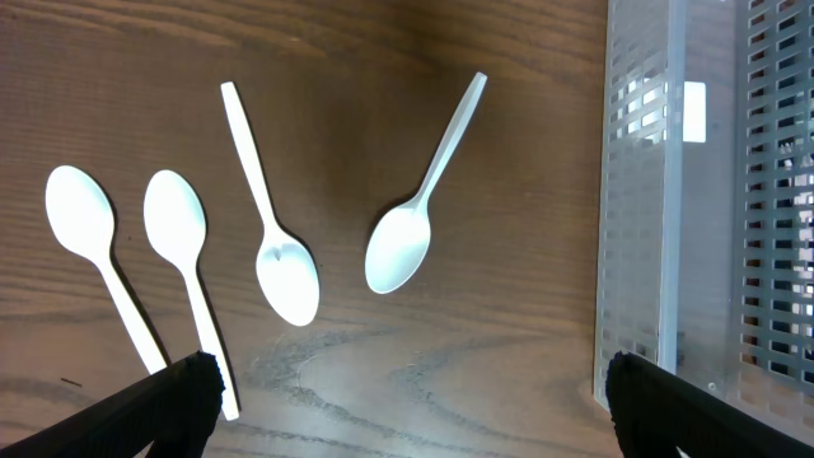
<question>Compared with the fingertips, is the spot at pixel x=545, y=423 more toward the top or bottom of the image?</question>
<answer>bottom</answer>
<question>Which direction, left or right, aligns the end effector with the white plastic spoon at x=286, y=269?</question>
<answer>left</answer>
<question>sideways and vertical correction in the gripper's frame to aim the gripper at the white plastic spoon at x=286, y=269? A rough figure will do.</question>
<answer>left: 8 centimetres, down: 7 centimetres</answer>
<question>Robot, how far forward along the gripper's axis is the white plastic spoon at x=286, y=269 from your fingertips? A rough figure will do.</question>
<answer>16 centimetres</answer>
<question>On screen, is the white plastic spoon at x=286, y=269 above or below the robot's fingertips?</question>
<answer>above</answer>
